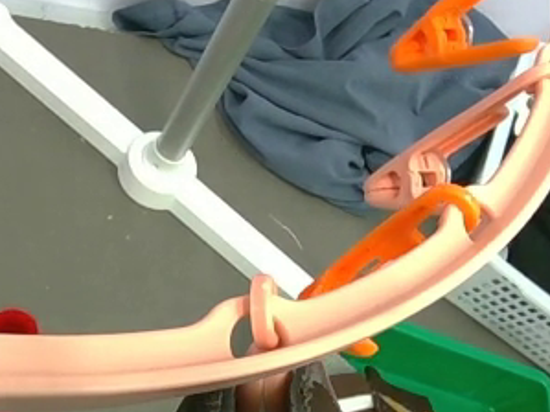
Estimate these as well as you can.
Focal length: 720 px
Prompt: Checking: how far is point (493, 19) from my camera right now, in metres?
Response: 0.836

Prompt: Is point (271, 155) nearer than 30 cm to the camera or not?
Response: No.

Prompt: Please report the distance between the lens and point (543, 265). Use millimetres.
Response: 684

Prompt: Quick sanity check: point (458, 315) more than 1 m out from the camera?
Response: No.

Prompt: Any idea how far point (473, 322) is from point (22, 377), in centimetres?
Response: 62.5

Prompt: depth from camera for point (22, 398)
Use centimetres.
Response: 9.6

